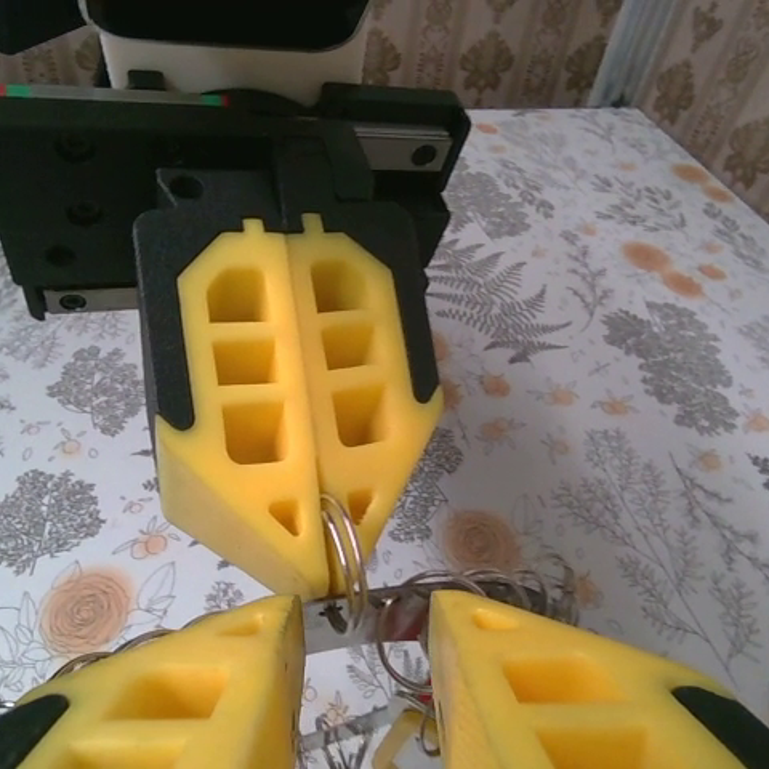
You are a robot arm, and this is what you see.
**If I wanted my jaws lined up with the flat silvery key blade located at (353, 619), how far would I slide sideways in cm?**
left 0.2

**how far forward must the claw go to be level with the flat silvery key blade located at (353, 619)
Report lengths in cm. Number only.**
1.0

